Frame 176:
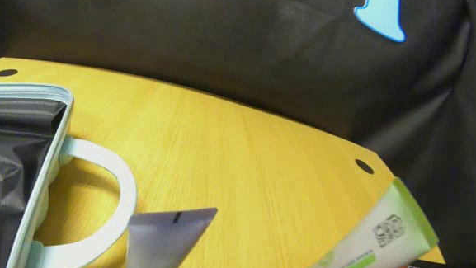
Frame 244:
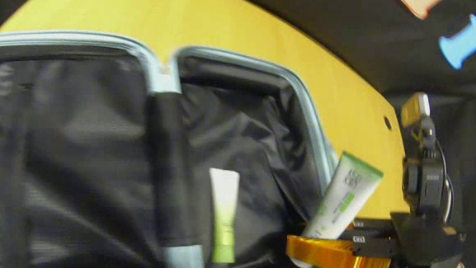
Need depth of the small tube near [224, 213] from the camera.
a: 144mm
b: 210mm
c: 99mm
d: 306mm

d

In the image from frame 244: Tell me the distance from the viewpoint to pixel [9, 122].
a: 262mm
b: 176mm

b

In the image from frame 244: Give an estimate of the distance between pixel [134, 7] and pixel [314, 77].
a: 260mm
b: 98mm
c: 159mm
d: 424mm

d

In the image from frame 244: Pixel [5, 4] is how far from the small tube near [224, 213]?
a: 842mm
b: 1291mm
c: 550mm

a

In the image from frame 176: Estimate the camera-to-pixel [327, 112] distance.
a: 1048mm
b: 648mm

b

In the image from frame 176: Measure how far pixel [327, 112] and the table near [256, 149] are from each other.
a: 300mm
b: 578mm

a

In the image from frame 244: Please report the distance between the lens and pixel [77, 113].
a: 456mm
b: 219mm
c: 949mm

b

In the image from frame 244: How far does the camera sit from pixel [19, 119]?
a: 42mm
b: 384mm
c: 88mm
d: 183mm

d

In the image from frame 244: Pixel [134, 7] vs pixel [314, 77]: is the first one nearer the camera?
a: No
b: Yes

b

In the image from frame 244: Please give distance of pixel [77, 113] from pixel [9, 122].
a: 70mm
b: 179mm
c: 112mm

a

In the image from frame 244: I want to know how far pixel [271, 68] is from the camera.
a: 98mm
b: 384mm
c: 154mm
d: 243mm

b

